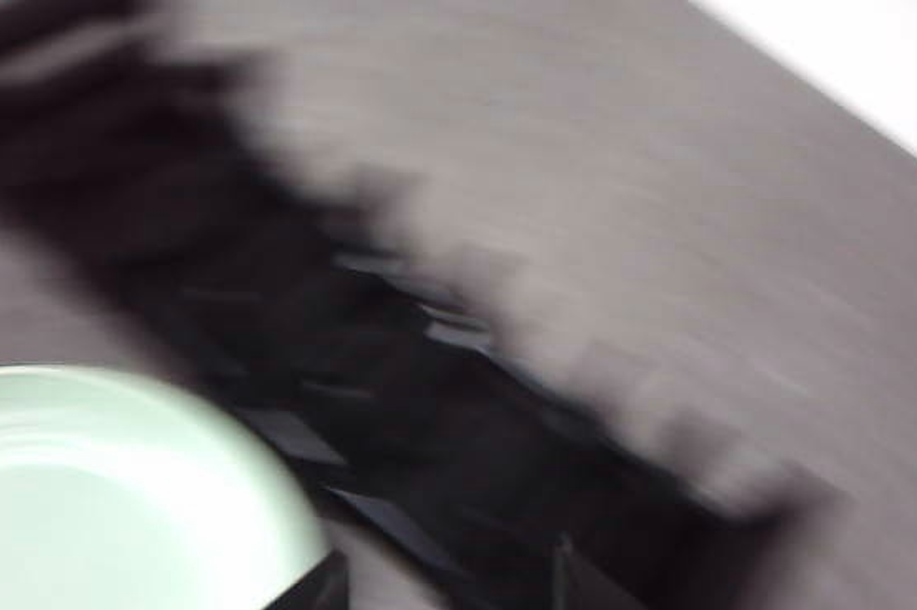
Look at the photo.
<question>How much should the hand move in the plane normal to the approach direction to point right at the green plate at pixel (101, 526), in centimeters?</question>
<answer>left 13.7 cm, down 8.2 cm</answer>
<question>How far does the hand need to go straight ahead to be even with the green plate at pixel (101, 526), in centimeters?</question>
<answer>15.2 cm</answer>
